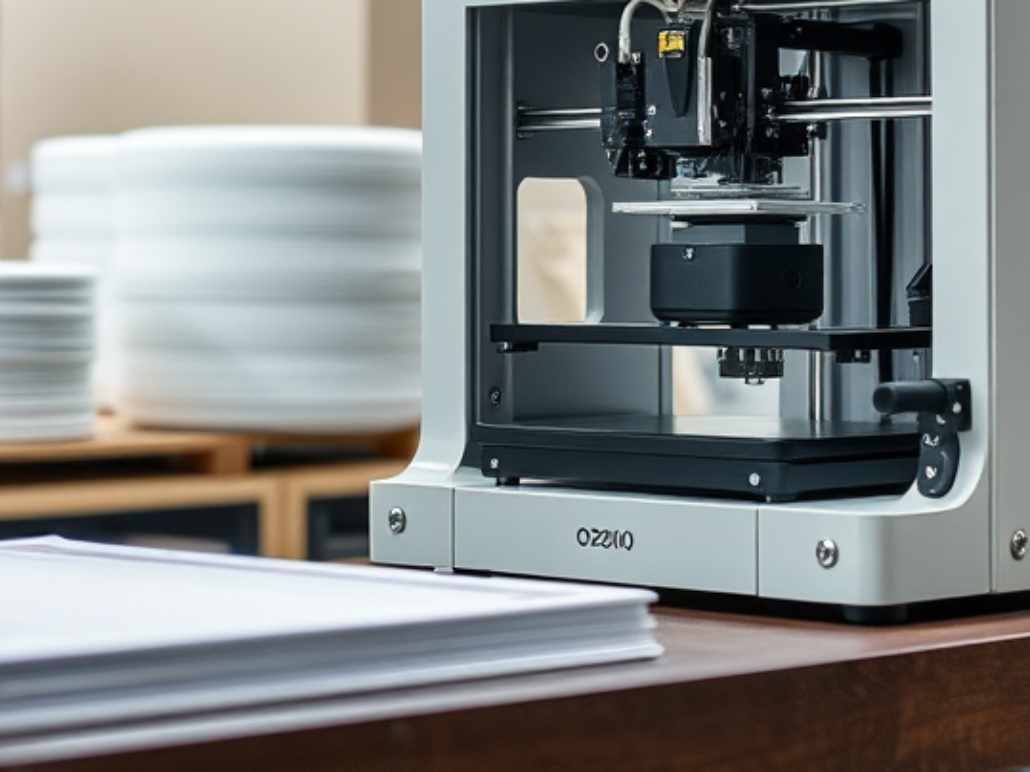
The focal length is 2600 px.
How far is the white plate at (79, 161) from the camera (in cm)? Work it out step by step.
Edges: (29, 165), (113, 163)
Physical span ≈ 14.9 cm
Apparent span = √((113 − 29)² + (165 − 163)²) = 84 px
Depth = focal length × physical span ÷ apparent span = 2600 × 14.9 ÷ 84 = 461.2 cm
